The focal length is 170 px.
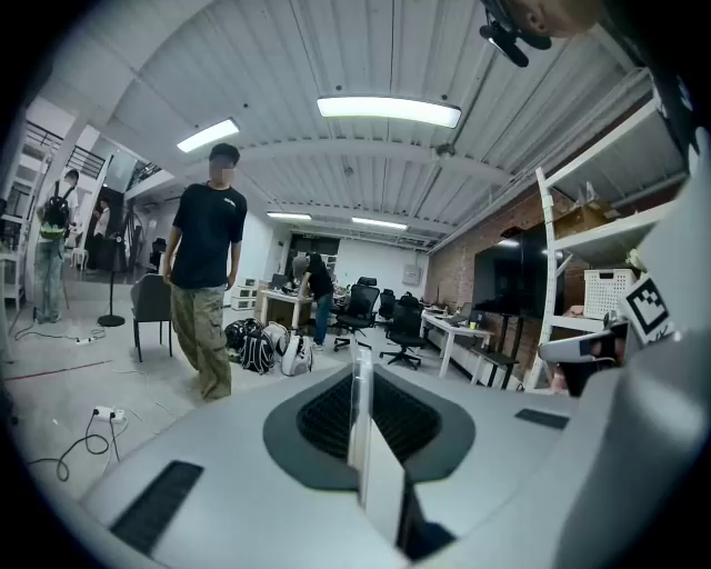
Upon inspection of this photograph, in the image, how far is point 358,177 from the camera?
8.435ft

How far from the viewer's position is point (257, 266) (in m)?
3.998

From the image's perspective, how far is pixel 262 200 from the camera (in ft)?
12.114

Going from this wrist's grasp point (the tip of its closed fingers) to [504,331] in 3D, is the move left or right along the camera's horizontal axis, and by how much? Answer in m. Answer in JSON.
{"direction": "right", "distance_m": 1.445}

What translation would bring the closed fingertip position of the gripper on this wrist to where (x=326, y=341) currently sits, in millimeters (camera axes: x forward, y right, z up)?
(2592, -535, -918)

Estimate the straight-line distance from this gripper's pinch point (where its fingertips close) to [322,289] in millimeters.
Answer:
2165

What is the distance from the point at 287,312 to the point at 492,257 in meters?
2.936

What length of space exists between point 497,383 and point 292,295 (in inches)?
106.52

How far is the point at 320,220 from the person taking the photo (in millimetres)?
4403

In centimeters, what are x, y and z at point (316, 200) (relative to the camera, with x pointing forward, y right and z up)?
(360.2, -96.2, 194.4)

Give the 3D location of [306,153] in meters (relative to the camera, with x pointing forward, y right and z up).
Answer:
(1.898, -0.702, 1.780)

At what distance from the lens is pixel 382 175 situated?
95.14 inches

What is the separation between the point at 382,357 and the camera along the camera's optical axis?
8.033ft

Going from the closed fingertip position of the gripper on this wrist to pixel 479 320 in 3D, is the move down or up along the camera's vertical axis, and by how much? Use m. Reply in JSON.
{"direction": "down", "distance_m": 0.446}

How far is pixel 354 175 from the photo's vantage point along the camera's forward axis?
2.525m

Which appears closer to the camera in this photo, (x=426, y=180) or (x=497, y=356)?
(x=497, y=356)

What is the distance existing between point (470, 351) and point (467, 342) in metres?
0.183

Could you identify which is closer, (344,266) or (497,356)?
(497,356)

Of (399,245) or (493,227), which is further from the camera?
(399,245)

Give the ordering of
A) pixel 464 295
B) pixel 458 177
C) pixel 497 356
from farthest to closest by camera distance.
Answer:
pixel 464 295 > pixel 458 177 > pixel 497 356

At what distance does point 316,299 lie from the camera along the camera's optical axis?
229.7 cm

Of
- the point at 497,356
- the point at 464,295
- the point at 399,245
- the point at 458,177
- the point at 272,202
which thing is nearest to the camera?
the point at 497,356

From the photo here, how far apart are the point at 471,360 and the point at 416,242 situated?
341.5 cm

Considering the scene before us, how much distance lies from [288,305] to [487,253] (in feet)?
9.438

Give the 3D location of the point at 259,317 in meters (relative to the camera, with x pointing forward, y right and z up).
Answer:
(2.102, -1.355, -0.461)

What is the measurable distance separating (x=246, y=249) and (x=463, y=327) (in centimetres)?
457.2

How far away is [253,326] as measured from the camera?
1638 millimetres
